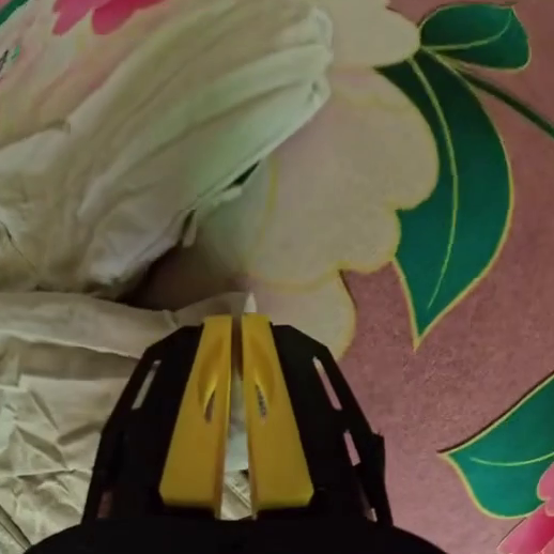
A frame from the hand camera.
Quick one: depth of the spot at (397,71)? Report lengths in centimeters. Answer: around 23.5 centimeters
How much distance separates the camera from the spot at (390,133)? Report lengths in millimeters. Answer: around 231 millimeters
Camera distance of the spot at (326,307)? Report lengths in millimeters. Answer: around 223 millimeters
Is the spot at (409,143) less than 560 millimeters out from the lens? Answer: yes
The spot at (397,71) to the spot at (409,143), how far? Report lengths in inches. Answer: around 3.1 inches
